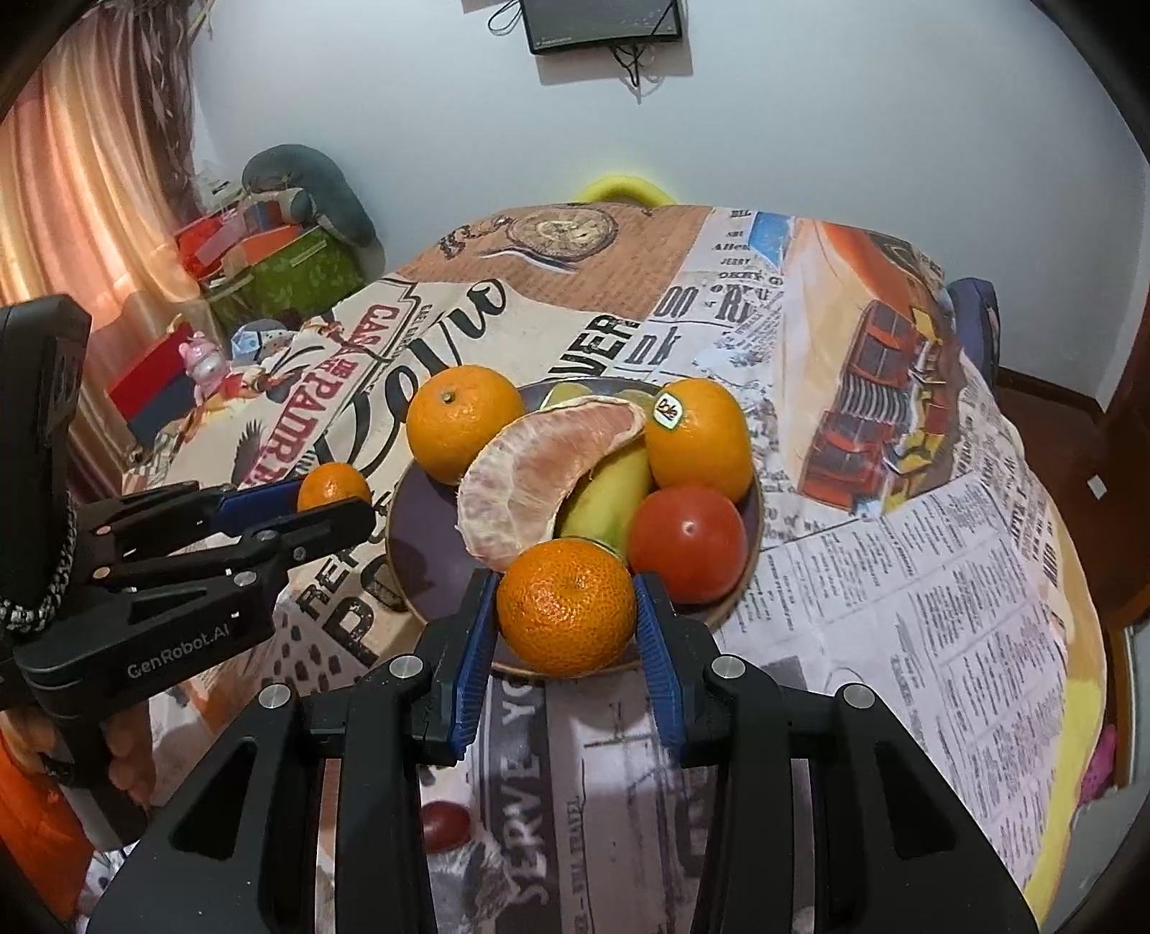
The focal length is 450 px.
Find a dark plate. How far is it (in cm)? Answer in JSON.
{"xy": [433, 565], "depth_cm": 21.4}
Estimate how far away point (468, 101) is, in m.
0.936
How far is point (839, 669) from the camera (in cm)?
15.5
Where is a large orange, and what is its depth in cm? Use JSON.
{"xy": [565, 601], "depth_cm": 10.6}
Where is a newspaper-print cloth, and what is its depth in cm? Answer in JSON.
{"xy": [916, 569], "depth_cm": 17.1}
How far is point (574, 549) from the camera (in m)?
0.119
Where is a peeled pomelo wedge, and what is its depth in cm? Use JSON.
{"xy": [512, 491], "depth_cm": 18.3}
